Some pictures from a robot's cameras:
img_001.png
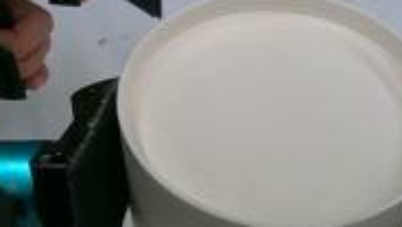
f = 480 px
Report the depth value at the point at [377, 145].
approximately 7.8 cm

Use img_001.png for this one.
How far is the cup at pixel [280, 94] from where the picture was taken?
approximately 8.7 cm

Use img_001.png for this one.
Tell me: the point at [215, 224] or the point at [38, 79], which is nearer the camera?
the point at [215, 224]

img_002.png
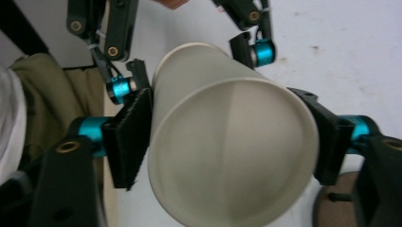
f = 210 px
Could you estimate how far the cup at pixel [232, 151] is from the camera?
approximately 8.1 cm

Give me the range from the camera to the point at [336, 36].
approximately 27.9 cm

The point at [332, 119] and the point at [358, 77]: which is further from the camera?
the point at [358, 77]

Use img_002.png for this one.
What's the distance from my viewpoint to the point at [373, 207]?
approximately 6.2 cm

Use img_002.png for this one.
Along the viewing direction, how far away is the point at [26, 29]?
approximately 40.9 cm

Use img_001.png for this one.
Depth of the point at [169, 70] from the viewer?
approximately 9.1 cm

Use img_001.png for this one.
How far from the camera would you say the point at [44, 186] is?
approximately 7.6 cm

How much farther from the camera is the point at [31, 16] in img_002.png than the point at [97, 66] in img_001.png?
67.7 cm

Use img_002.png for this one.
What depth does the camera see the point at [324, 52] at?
approximately 26.8 cm

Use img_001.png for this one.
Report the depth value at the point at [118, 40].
approximately 44.2 cm

